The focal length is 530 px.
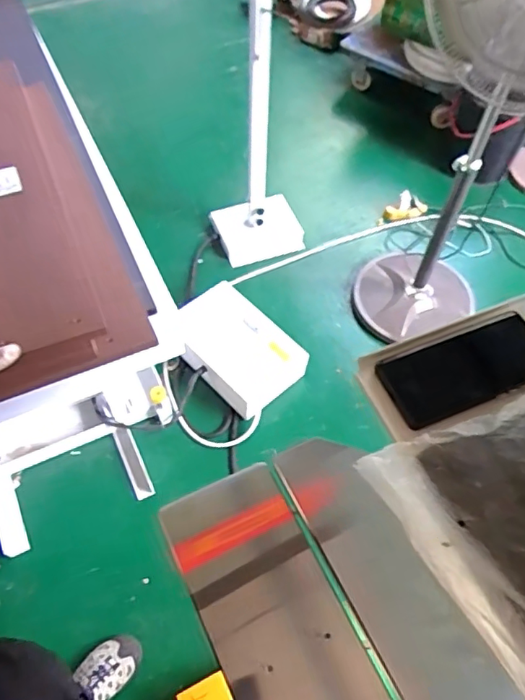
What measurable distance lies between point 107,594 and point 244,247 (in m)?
1.353

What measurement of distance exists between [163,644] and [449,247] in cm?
166.7

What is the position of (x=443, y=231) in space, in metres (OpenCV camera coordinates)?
(0.585, -0.379, 1.767)

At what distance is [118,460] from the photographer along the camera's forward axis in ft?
5.437

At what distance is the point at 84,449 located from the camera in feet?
5.431

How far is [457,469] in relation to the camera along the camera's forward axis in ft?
1.453

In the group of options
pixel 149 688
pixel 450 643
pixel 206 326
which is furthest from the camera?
pixel 206 326

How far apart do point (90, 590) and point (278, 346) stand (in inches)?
36.19

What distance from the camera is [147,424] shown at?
1685mm

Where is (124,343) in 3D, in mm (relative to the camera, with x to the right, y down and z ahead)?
(-200, -7, 772)

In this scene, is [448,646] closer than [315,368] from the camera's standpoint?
Yes

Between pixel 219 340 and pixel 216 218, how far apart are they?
700 millimetres

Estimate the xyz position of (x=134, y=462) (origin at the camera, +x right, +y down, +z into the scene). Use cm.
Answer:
(-39.9, 35.4, 164.0)

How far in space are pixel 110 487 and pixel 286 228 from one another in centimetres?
118.8

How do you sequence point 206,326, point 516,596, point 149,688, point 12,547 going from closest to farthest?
point 516,596, point 149,688, point 12,547, point 206,326

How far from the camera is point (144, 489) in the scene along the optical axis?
63.32 inches

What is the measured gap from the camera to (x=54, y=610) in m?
1.418

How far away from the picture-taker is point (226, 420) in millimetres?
1708

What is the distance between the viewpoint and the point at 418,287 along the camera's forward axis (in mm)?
1977

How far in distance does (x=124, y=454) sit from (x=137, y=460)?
5.6 centimetres

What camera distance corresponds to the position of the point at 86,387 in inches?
65.14

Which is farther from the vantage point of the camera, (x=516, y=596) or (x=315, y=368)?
(x=315, y=368)

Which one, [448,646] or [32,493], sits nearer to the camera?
[448,646]
